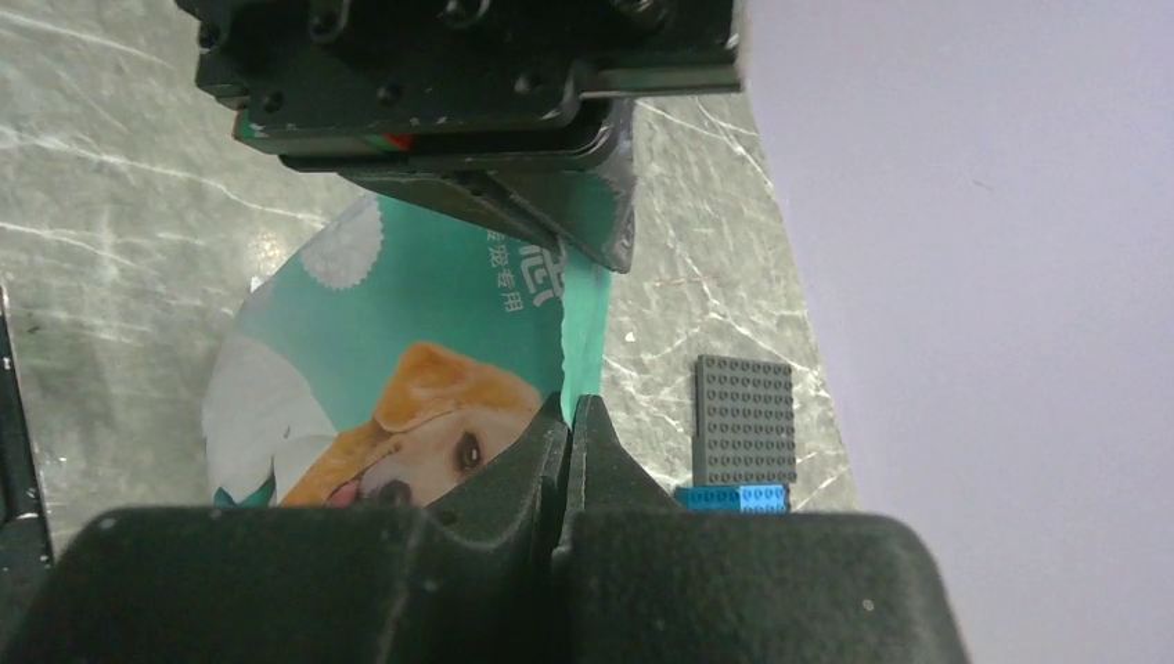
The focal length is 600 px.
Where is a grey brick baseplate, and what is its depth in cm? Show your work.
Position in the image: (744, 443)
Edge pixels: (745, 360), (745, 483)
Size in pixels = 483 - 360 = 123 px
Real size ≈ 12.5 cm
Depth = focal length * real size / size in pixels = 600 * 12.5 / 123 = 61.0 cm
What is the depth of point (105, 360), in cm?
36.5
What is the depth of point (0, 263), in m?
0.347
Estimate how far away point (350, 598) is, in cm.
3.0
